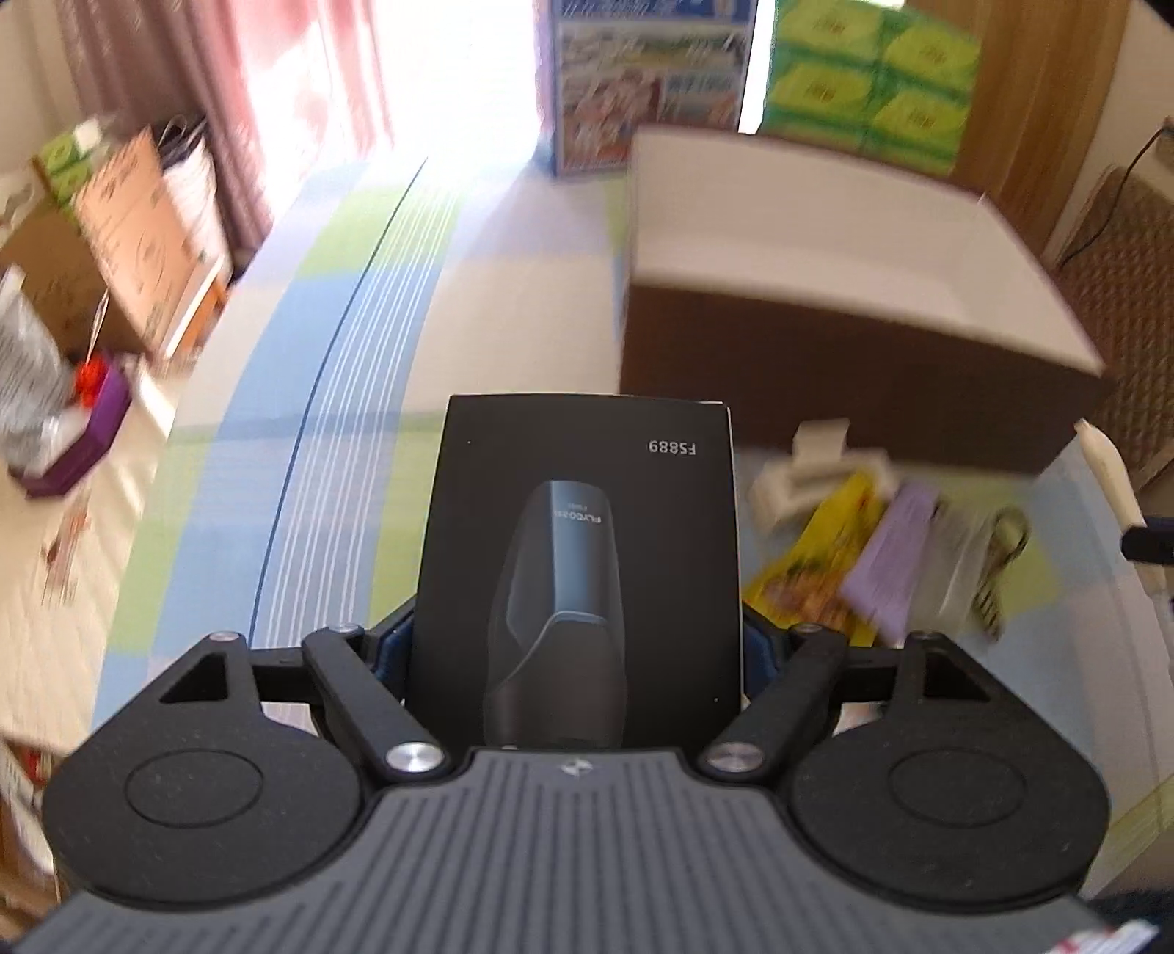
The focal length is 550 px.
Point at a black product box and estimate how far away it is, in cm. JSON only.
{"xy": [580, 610], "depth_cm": 11.3}
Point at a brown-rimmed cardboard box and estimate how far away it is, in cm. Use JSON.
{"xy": [907, 299], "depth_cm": 43.2}
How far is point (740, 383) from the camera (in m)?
0.291
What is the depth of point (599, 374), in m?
0.375
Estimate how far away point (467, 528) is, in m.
0.131
